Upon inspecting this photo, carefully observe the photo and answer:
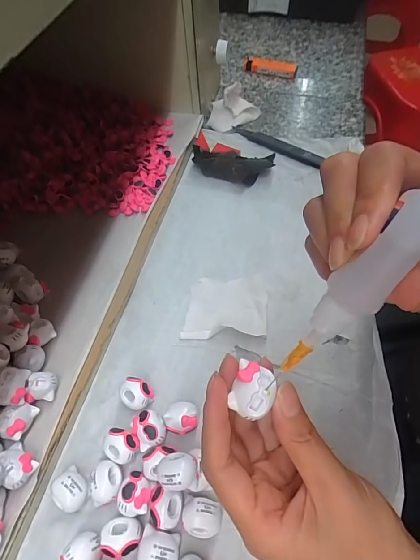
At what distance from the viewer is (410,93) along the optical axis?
97.8 cm

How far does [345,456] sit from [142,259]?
0.24m

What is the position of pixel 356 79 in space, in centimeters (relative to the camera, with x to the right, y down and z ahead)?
(22.2, -30.3, 52.7)

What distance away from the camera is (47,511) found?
0.793 ft

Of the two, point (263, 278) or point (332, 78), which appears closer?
point (263, 278)

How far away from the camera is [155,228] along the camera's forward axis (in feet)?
1.16

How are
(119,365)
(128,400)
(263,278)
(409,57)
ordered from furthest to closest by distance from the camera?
1. (409,57)
2. (263,278)
3. (119,365)
4. (128,400)

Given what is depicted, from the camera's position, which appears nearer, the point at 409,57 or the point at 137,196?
the point at 137,196

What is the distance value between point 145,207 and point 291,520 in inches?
11.63

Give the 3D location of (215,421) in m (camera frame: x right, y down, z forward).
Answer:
(0.002, 0.064, 0.157)

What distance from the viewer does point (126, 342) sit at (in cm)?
30.2

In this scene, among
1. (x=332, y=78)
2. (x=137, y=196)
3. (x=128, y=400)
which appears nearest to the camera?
(x=128, y=400)

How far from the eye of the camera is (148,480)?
237 millimetres

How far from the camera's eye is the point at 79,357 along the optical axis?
11.15 inches

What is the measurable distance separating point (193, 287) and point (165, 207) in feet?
0.33

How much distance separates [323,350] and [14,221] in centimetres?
33.0

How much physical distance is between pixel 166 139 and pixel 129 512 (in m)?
0.37

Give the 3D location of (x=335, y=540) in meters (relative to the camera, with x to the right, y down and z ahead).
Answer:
(0.052, 0.109, 0.145)

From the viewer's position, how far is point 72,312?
30.8 cm

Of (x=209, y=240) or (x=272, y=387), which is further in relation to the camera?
(x=209, y=240)

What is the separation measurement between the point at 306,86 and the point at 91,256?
40.3cm

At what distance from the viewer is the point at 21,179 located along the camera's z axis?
361mm

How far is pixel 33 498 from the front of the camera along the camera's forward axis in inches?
9.36
